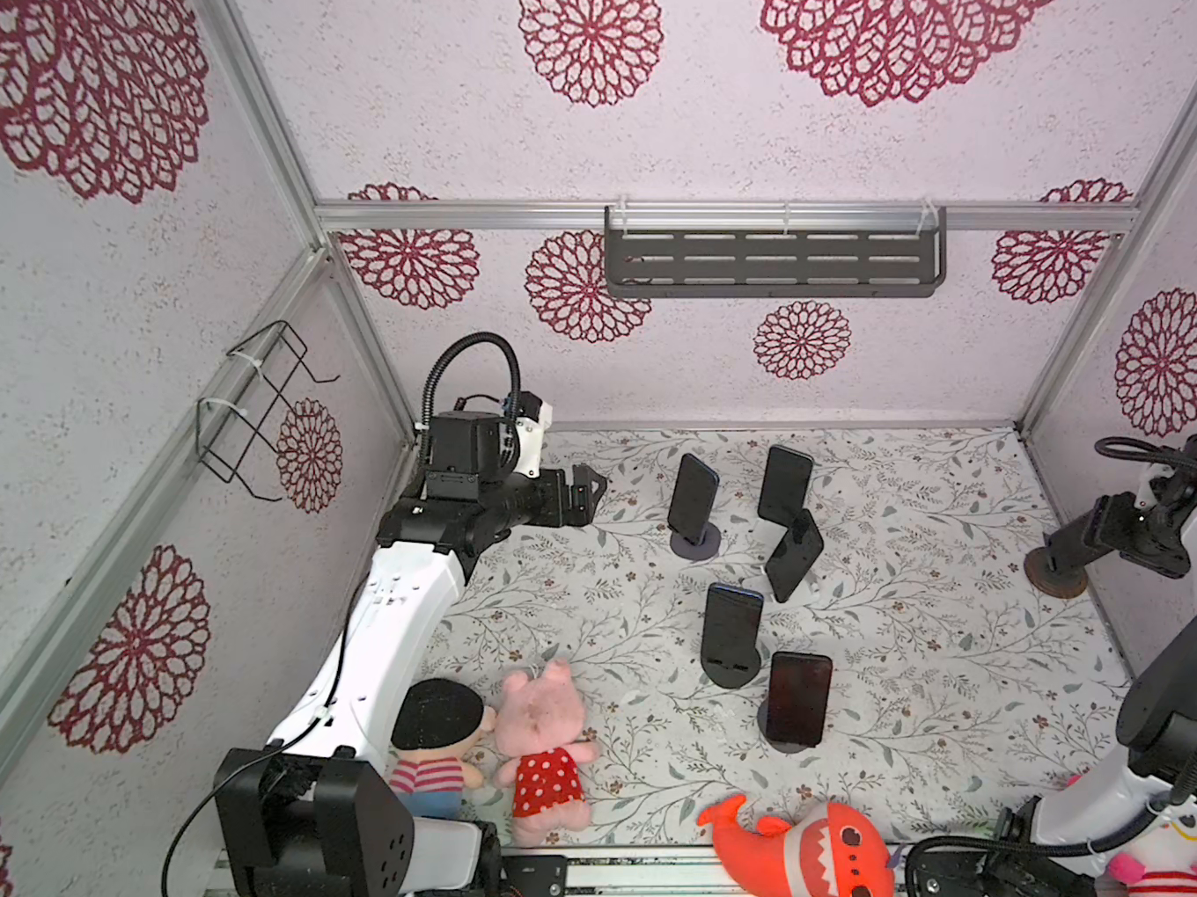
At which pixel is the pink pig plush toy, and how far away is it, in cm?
(540, 711), 81.7 cm
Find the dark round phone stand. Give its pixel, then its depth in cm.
(789, 747), 84.6 cm
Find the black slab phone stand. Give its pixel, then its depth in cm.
(727, 659), 88.9 cm
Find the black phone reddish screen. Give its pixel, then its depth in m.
(799, 691), 0.788 m
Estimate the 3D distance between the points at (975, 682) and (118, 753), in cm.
100.1
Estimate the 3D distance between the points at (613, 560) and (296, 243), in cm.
65.5
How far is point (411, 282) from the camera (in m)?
1.045
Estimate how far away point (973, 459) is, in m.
1.191
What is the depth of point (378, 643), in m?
0.472
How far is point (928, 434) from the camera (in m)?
1.231
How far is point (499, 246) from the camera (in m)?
1.000
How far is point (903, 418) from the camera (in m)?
1.280
